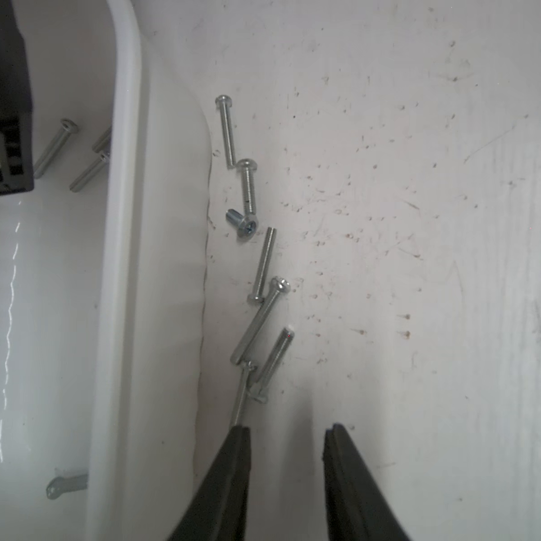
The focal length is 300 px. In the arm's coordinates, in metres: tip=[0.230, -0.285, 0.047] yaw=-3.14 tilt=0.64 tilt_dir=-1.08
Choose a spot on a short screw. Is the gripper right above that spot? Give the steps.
Short screw: pixel (255, 297)
Spot straight below the gripper: (318, 397)
Gap right in the image ≈ -0.028 m
Gap up in the image ≈ 0.040 m
Image right, in the arm's axes = (cos(yaw), sin(yaw)) = (cos(-3.14), sin(-3.14)) = (-1.000, -0.002)
Image up, in the arm's axes = (-sin(yaw), cos(yaw)) = (0.002, -1.000)
Move = gap right × image right + gap up × image up = -0.028 × (-1.000, -0.002) + 0.040 × (0.002, -1.000) = (0.028, -0.040) m
Target = tip + move = (0.230, -0.285) + (0.028, -0.040) = (0.258, -0.325) m
Distance to move = √(0.028² + (-0.040)²) = 0.049 m
Lined up (within 0.02 m)? 0.049 ≥ 0.02, so no
